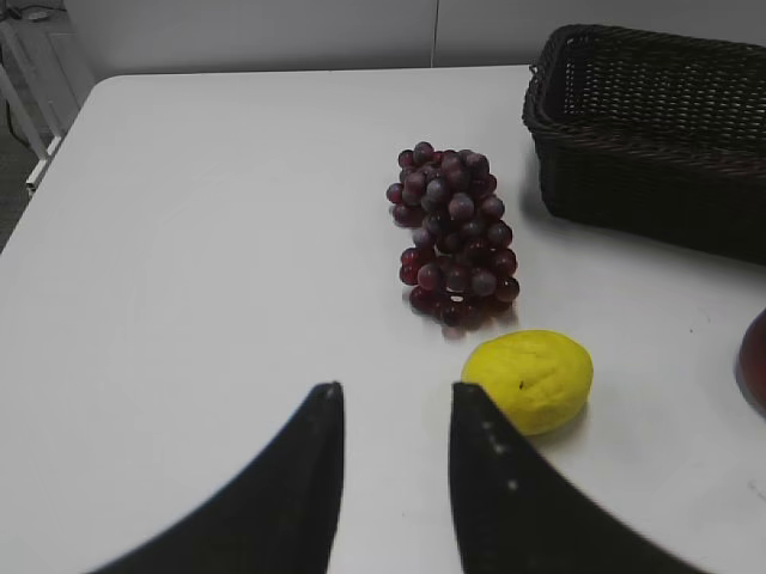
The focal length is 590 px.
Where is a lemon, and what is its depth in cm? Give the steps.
Position in the image: (532, 380)
Endpoints: (494, 338), (580, 414)
Apparent span = sqrt((580 - 494)^2 + (414 - 338)^2) = 115 px
Physical span ≈ 6.4 cm
Depth = focal length * physical span / apparent span = 590 * 6.4 / 115 = 32.8 cm
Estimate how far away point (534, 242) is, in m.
0.473
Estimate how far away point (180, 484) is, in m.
0.349
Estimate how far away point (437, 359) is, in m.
0.397
